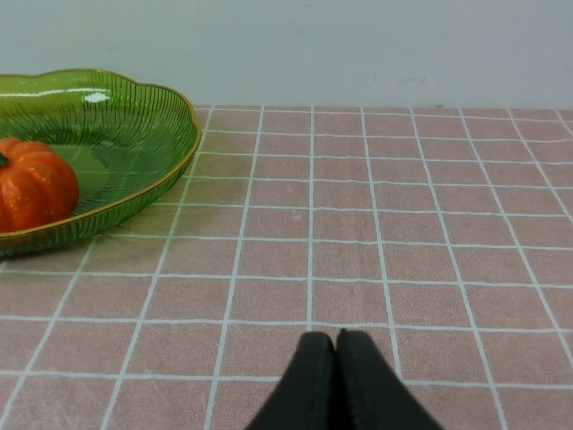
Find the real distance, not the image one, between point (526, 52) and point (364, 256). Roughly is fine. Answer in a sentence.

From point (526, 52) to point (364, 256) it is 29 cm.

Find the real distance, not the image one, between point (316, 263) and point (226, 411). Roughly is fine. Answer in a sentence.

From point (316, 263) to point (226, 411) it is 12 cm.

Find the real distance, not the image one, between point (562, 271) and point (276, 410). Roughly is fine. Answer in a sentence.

From point (562, 271) to point (276, 410) it is 33 cm.

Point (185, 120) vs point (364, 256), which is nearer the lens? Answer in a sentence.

Looking at point (185, 120) and point (364, 256), what sits nearer the lens is point (364, 256).

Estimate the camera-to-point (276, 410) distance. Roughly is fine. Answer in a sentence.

From the lens, point (276, 410) is about 8 cm away.

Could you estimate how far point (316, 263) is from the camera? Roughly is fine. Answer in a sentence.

Looking through the camera, point (316, 263) is about 37 cm away.

